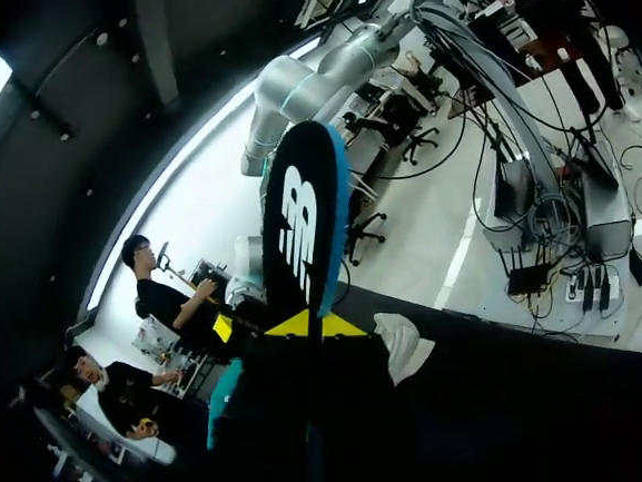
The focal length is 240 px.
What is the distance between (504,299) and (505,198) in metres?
0.461

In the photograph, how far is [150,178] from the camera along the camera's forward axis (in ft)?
8.514

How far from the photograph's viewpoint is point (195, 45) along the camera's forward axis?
2.203 m

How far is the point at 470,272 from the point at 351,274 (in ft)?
4.757

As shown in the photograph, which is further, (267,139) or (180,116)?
(180,116)

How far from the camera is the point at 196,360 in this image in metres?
2.775

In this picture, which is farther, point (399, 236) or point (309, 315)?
point (399, 236)

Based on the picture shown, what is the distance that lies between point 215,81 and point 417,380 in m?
4.314

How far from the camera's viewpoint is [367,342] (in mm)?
84

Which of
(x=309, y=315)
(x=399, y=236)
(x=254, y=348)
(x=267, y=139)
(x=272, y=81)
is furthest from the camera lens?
(x=399, y=236)

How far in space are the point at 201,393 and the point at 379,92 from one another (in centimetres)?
634.1

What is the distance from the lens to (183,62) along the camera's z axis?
7.666ft

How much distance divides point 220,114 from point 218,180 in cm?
104.6

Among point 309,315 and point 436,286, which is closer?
point 309,315

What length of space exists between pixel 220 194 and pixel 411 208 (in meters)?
2.680

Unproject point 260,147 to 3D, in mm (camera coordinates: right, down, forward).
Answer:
(-171, -266, 618)

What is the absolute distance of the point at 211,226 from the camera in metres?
3.239

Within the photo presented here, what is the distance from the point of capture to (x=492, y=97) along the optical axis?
26.10 inches

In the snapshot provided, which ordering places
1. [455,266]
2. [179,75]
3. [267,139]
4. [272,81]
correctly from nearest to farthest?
[272,81]
[267,139]
[455,266]
[179,75]

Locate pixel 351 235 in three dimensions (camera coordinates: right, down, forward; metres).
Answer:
(0.343, -0.063, 2.667)

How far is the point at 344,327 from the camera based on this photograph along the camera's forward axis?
9.7 cm

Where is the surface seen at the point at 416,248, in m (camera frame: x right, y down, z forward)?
(0.787, 0.070, 1.822)

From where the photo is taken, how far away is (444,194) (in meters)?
1.908
